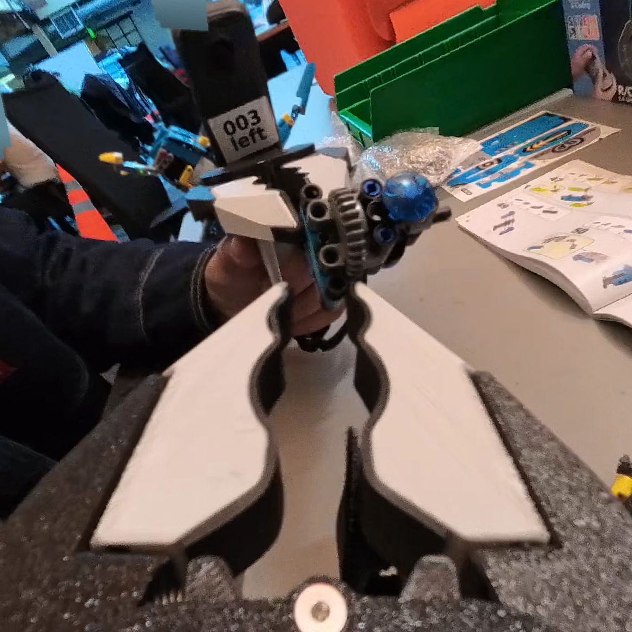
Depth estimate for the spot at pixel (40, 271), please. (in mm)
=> 415 mm
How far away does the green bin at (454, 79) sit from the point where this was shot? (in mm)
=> 536 mm
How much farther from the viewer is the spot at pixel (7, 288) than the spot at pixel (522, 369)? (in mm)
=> 120 mm
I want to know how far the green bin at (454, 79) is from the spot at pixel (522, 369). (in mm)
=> 419 mm
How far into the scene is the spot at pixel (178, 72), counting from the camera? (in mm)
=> 3155 mm
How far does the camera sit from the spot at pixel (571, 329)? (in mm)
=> 274 mm
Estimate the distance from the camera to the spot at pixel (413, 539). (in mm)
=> 67 mm
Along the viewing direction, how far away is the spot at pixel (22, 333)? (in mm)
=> 348 mm
